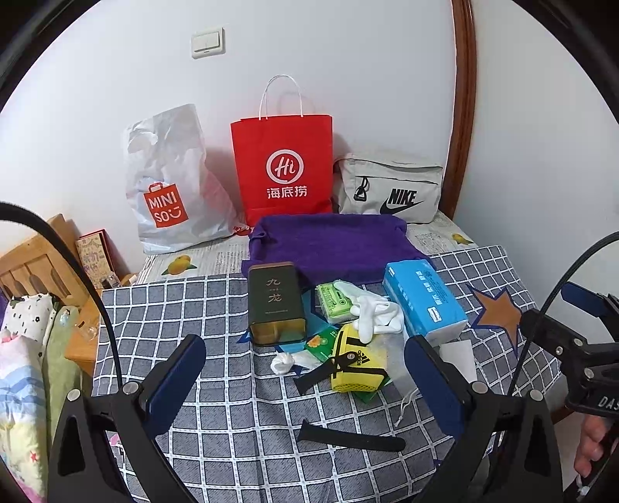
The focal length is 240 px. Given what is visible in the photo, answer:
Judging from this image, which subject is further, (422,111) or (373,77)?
(422,111)

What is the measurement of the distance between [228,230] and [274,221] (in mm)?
115

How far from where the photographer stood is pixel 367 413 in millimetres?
257

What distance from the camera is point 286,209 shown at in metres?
0.583

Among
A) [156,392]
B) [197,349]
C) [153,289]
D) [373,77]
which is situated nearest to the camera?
[156,392]

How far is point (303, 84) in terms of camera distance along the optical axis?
49.6cm

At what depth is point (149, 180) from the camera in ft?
1.254

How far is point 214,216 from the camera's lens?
505 millimetres

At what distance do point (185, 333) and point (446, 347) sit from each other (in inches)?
16.14

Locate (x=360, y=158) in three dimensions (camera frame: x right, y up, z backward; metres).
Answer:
(0.141, 0.280, -0.546)

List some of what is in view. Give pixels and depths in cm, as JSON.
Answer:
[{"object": "Miniso bag", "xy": [170, 185], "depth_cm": 40.1}, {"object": "purple towel", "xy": [329, 243], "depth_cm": 53.3}, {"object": "checked cloth", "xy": [217, 426], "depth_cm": 24.1}, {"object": "blue tissue pack", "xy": [424, 300], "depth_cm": 33.1}, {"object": "red paper bag", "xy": [284, 166], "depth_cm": 50.9}, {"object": "grey Nike bag", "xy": [391, 189], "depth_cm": 56.5}]

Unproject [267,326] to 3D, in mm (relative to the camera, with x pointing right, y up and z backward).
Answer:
(-51, -78, -312)

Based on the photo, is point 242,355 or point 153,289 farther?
point 153,289

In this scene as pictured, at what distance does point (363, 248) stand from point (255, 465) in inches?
18.11

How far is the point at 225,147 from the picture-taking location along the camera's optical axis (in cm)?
57.1

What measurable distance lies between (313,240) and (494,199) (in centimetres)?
62.7

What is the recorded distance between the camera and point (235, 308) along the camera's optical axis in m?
0.390

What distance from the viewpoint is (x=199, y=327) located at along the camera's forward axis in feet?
1.190
